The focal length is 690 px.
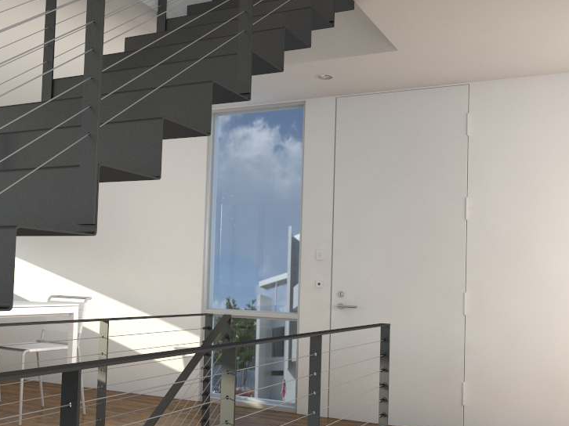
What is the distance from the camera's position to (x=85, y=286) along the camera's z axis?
18.4 feet

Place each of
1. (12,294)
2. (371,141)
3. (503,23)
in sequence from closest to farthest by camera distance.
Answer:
(12,294)
(503,23)
(371,141)

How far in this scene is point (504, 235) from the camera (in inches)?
169

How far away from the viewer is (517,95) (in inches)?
171

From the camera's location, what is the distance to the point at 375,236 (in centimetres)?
463

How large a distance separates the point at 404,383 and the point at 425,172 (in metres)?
1.36

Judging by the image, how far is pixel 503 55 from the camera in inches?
156

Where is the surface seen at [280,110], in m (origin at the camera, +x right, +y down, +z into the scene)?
(-0.03, -0.75, 5.11)

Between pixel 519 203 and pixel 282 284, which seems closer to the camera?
pixel 519 203

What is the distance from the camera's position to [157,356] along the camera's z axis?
5.55 ft

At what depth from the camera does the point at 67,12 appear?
11.3 ft

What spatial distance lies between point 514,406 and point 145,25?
9.94 feet

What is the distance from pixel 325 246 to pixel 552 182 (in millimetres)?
1478

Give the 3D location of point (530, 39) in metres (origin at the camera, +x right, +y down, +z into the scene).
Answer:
(1.27, -0.90, 3.71)

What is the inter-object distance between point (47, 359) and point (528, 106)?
418 cm

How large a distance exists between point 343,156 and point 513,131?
1096 millimetres

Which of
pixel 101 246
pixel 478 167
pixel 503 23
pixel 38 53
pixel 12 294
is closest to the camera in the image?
pixel 12 294

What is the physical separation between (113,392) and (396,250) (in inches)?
97.6

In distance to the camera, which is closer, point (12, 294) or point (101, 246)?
point (12, 294)

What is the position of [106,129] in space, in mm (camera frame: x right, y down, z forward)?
(-492, -231, 1920)

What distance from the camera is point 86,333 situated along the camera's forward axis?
5.57 m

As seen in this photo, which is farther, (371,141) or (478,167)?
(371,141)

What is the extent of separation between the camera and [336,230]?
4.75 meters
